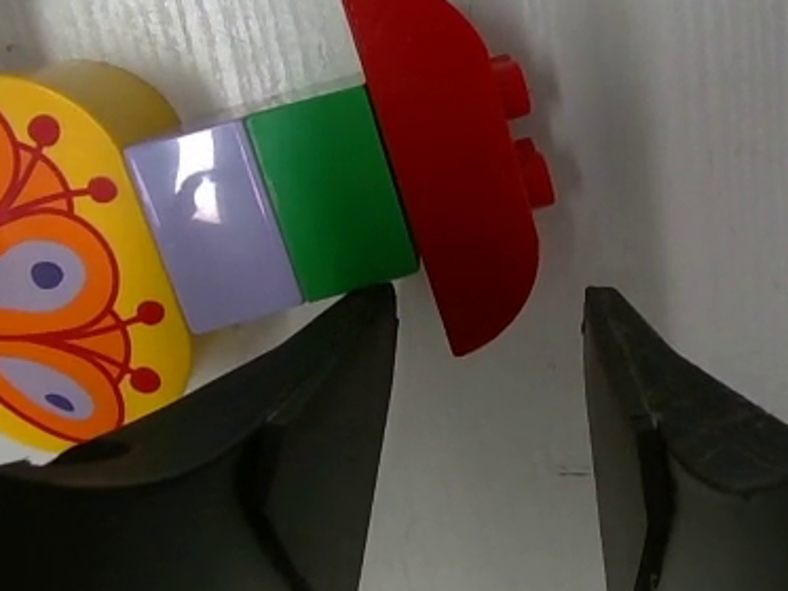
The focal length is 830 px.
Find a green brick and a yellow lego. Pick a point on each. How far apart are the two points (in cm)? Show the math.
Green brick: at (317, 146), depth ≈ 12.9 cm
Yellow lego: at (9, 214), depth ≈ 12.6 cm
Difference in the image plane ≈ 4.8 cm
Depth difference = 12.9 - 12.6 = 0.3 cm
Straight-line distance = sqrt(difference in the image plane^2 + depth difference^2) = sqrt(4.8^2 + 0.3^2) = 4.8 cm
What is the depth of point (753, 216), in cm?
17.1
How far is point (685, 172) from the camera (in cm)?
16.8
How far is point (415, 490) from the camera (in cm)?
18.0
